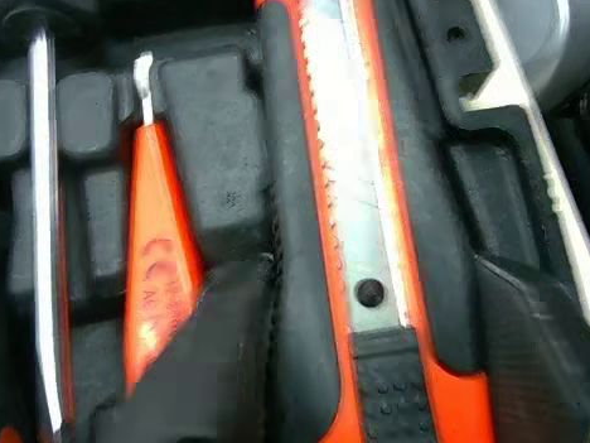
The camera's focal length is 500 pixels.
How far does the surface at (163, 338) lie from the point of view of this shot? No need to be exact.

0.09 m

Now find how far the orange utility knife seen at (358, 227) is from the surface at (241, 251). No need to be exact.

0.02 m

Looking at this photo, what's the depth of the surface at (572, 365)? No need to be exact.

0.06 m

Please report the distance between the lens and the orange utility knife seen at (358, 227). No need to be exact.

0.09 m

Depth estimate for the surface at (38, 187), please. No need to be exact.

0.10 m

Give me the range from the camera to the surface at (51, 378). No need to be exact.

0.09 m

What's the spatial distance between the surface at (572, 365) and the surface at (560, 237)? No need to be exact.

0.04 m

